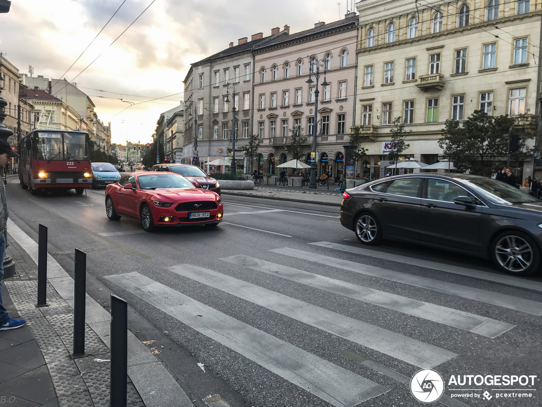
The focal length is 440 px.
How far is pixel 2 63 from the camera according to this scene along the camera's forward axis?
59938 mm

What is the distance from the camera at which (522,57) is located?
3152 centimetres

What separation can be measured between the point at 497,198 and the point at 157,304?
5397 mm

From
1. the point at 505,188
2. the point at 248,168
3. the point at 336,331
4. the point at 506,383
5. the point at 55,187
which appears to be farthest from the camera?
the point at 248,168

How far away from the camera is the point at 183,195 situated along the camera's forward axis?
10.3 meters

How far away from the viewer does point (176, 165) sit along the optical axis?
62.0 ft

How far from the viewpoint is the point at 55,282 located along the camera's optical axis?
5.72 meters

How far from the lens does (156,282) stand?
5.98 meters

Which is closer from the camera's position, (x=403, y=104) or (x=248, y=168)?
(x=403, y=104)

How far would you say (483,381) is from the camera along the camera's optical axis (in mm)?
3283

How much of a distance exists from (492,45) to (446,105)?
531 centimetres

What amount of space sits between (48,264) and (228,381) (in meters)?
4.50

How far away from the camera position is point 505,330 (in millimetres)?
4266

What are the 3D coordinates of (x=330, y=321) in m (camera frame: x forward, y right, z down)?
(4.48, 0.61, 1.20)

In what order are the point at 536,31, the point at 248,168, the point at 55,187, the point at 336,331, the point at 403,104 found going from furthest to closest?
the point at 248,168 → the point at 403,104 → the point at 536,31 → the point at 55,187 → the point at 336,331

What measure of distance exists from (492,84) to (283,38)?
28.4 meters

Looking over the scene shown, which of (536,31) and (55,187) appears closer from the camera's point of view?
(55,187)

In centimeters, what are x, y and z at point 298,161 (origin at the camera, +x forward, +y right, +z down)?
(4184, 260, -401)

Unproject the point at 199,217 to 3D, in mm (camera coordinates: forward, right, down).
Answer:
(10273, -1676, 321)

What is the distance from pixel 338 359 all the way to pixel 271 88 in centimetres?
5200

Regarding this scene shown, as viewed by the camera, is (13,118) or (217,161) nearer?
(217,161)

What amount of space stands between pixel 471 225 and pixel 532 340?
316 centimetres

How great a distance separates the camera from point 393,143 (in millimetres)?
36062
